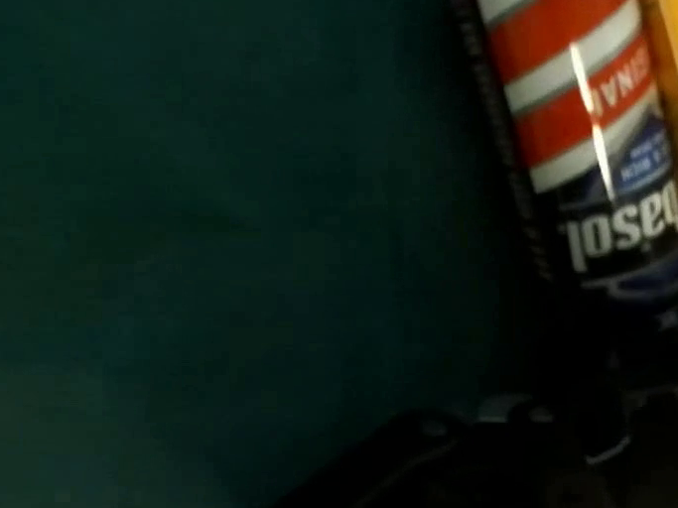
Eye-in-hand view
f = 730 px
How far does the surface at column 337, row 267 lie from the point of view of this shot?
1. 0.075 metres 2. 0.134 metres
-> 2
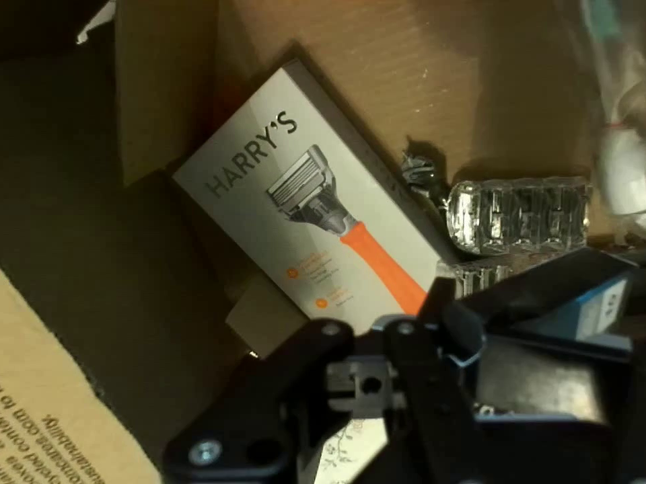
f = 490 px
How far does the surface at column 639, row 342 lie from the point of view of this shot?
1. 0.115 metres 2. 0.231 metres
-> 1
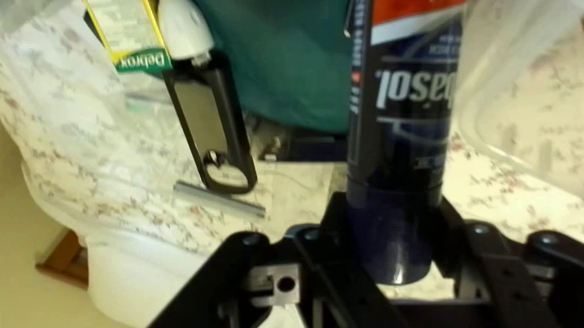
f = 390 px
How far does the surface at column 192, row 12 lie from the point of view of this shot?
1. 0.140 metres 2. 0.033 metres 3. 0.286 metres 4. 0.068 metres
-> 3
